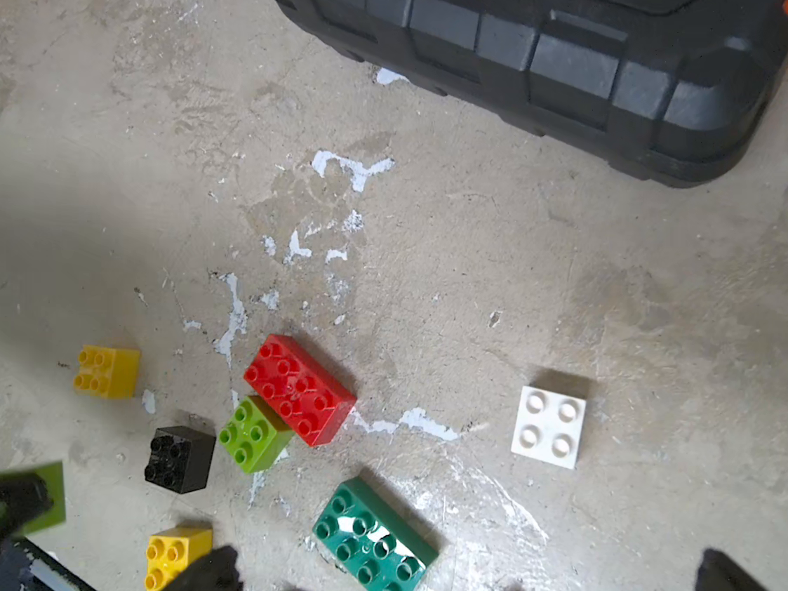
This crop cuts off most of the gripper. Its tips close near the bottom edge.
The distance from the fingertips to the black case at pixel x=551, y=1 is 204 millimetres.
